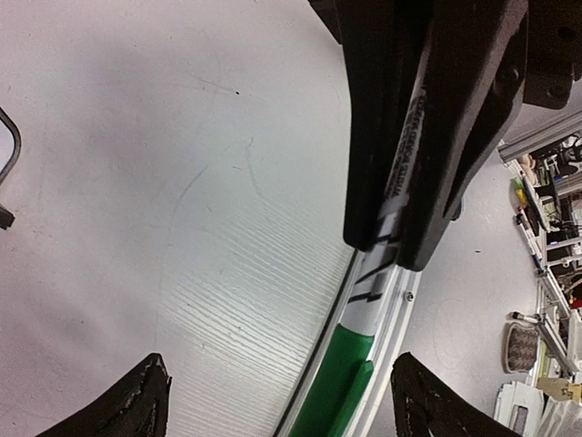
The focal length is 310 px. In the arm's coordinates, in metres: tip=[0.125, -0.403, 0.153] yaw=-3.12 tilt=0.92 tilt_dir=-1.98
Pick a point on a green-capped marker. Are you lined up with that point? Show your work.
Green-capped marker: pixel (386, 238)
Going straight down, the gripper lands at: (284, 369)
Gap right in the picture: about 0.003 m
Gap up in the picture: about 0.034 m
Picture right, in the arm's axes = (cos(yaw), sin(yaw)) = (cos(-3.12), sin(-3.12)) = (-1.000, -0.022)
Picture up, in the arm's axes = (-sin(yaw), cos(yaw)) = (0.022, -1.000)
Move = gap right * picture right + gap up * picture up = 0.003 * (-1.000, -0.022) + 0.034 * (0.022, -1.000) = (-0.002, -0.034) m
New position = tip + move = (0.125, -0.403) + (-0.002, -0.034) = (0.123, -0.437) m
Length of the move = sqrt((-0.002)^2 + (-0.034)^2) = 0.034 m
Lined up (within 0.02 m)? 0.034 >= 0.02, so no
